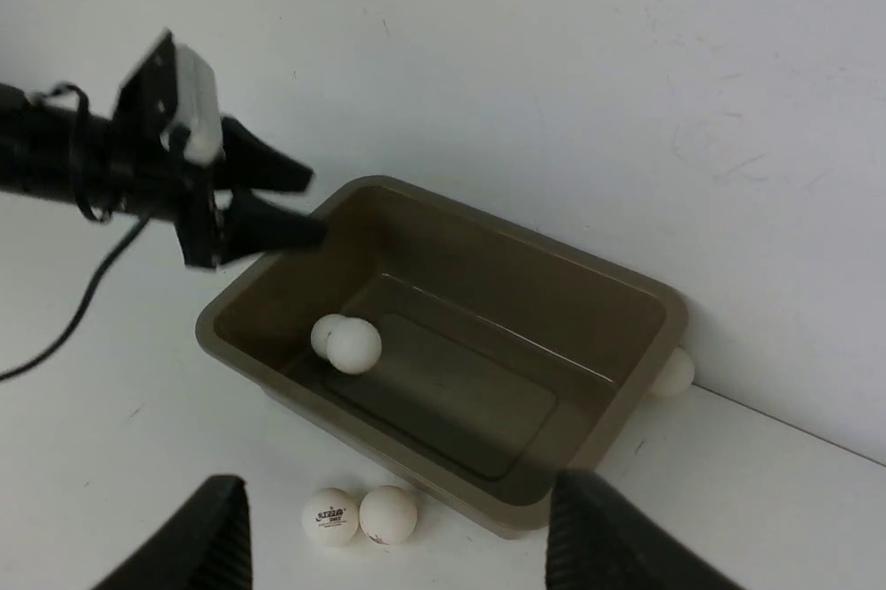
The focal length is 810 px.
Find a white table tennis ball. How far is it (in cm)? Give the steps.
Location: (386, 503)
Edges: (388, 486), (388, 544)
Span in the image = 544 - 486 = 58 px
Actual span ≈ 4.0 cm
Depth = focal length * actual span / span in the image = 810 * 4.0 / 58 = 55.9 cm
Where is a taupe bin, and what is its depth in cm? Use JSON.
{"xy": [533, 332], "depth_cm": 67.7}
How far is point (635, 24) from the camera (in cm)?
47.4
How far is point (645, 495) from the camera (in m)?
0.588
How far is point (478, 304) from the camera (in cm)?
70.3
